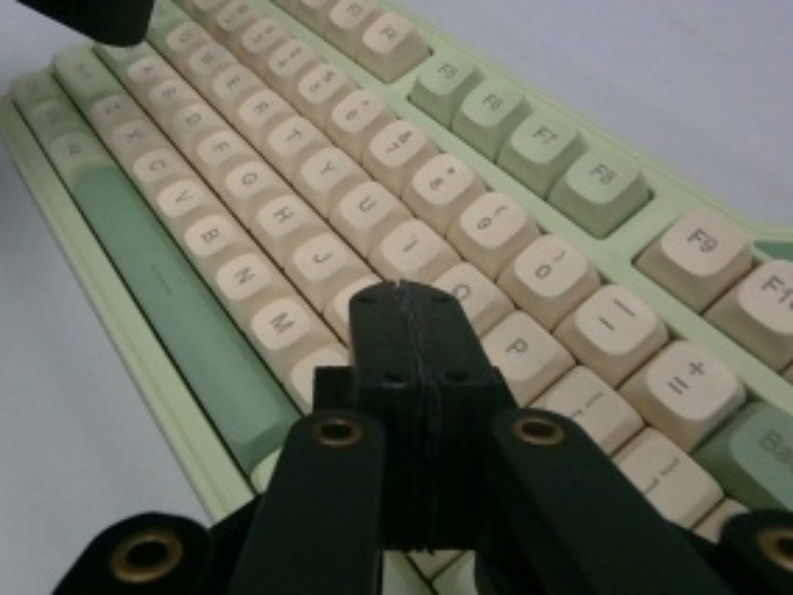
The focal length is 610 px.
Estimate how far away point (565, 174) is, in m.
0.152
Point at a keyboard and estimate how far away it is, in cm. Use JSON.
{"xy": [286, 157], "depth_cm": 18.2}
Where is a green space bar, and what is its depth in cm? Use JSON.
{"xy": [244, 400], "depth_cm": 14.4}
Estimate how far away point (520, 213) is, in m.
0.149
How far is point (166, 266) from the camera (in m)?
0.169
